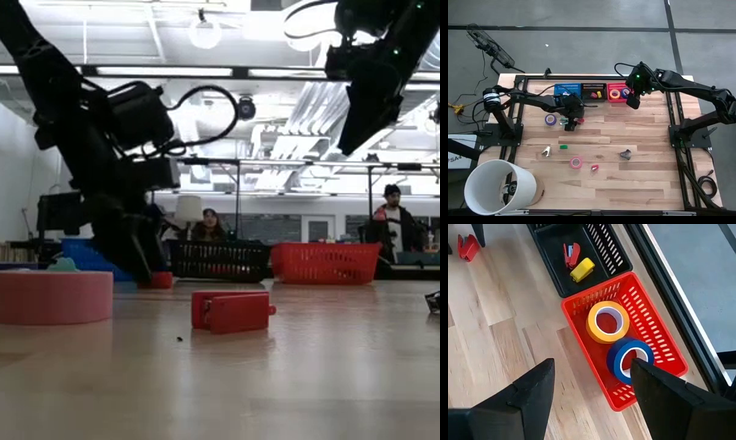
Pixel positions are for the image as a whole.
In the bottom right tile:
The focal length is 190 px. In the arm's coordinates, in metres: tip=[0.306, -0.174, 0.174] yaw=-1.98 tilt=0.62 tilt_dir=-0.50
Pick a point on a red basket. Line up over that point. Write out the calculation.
Red basket: at (654, 338)
Going straight down, the gripper lands at: (574, 376)
Error right in the picture ~ 0.113 m
Error up in the picture ~ 0.053 m
Picture right, in the arm's axes = (cos(yaw), sin(yaw)) = (cos(-1.98), sin(-1.98)) = (-0.398, -0.917)
Picture up, in the arm's axes = (-sin(yaw), cos(yaw)) = (0.917, -0.398)
Move = error right * picture right + error up * picture up = 0.113 * (-0.398, -0.917) + 0.053 * (0.917, -0.398) = (0.004, -0.125) m
Target = tip + move = (0.306, -0.174) + (0.004, -0.125) = (0.310, -0.299) m
Length of the move = sqrt(0.004**2 + (-0.125)**2) = 0.125 m
Lined up before moving (within 0.02 m)? 0.125 >= 0.02, so no
